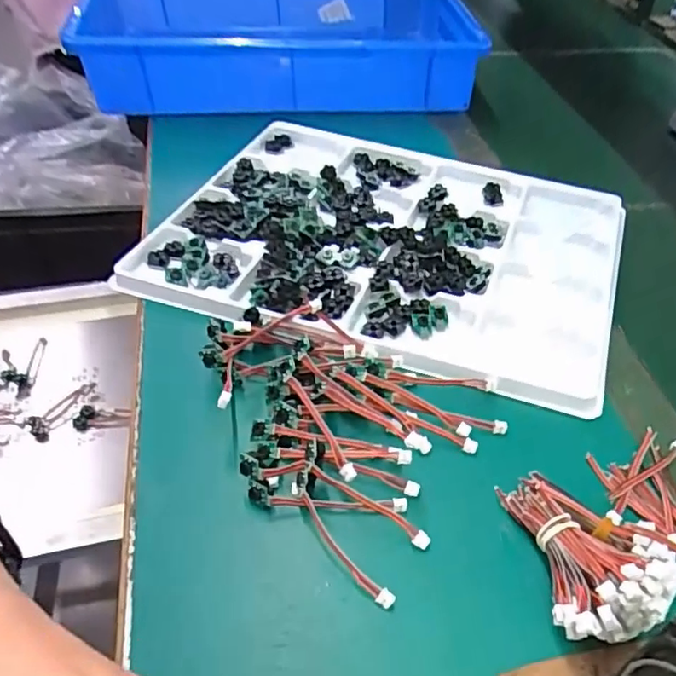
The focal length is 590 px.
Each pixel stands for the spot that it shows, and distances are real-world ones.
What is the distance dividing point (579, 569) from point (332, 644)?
12.4cm

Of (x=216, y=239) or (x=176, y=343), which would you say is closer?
(x=176, y=343)

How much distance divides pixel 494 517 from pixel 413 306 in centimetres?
17.6

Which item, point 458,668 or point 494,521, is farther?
point 494,521

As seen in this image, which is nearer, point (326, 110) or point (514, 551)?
point (514, 551)

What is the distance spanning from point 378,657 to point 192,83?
0.575m

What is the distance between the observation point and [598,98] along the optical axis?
959 mm

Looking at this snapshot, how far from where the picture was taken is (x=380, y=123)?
694 mm

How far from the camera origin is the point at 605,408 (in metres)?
0.372

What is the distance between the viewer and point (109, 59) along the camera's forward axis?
2.028 ft

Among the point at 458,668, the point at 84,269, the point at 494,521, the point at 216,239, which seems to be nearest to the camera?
the point at 458,668

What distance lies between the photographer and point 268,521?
1.092 feet

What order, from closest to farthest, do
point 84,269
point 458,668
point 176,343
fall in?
point 458,668, point 176,343, point 84,269

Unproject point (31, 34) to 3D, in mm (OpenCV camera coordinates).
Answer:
(-576, -571, 1289)

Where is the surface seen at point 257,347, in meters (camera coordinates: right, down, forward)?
(-0.054, 0.009, 0.422)

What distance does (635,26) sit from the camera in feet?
3.411

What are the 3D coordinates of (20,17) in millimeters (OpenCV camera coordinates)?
(-597, -602, 1292)

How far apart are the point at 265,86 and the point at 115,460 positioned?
17.11 inches

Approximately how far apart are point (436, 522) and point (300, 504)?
76 mm

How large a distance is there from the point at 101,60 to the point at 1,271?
53.5 cm

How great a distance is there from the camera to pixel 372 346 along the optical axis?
0.398 metres

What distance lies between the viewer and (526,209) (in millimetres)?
540

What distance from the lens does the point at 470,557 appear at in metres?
0.302
